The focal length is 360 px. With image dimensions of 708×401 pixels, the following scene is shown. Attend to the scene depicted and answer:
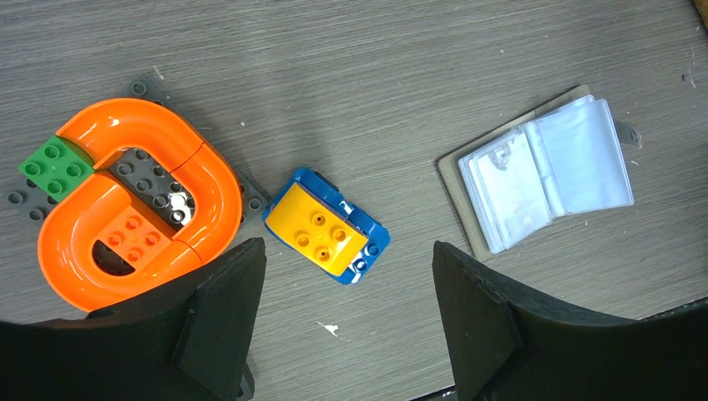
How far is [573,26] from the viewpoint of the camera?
1.044 feet

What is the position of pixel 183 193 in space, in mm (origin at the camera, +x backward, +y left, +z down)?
(-263, 125, -6)

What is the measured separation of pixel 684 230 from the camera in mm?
385

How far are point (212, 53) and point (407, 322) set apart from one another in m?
0.280

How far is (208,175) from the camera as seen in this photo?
25.3 cm

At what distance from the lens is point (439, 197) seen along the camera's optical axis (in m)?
0.320

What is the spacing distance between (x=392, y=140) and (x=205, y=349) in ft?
0.790

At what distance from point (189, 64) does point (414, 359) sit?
32.0cm

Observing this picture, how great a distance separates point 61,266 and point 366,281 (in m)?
0.226

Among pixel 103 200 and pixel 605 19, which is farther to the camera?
pixel 605 19

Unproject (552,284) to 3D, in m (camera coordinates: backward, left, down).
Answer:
(-0.363, -0.201, 0.084)

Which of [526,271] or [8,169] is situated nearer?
[8,169]

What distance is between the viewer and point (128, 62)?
254 mm

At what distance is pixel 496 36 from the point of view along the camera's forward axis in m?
0.305

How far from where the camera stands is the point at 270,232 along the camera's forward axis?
29.3 centimetres

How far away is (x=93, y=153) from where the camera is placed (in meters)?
0.239

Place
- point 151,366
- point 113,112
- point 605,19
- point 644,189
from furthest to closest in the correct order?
1. point 644,189
2. point 605,19
3. point 113,112
4. point 151,366

